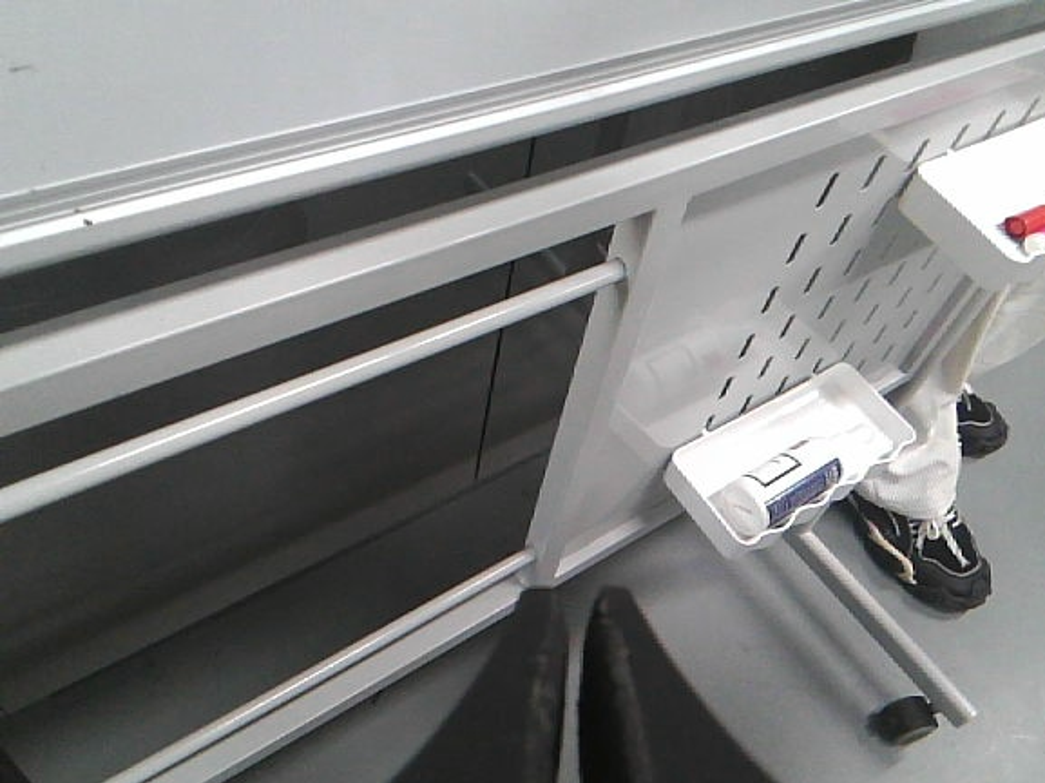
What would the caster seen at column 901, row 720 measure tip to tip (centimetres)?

7.7cm

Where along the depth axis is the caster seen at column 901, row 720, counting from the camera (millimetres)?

1047mm

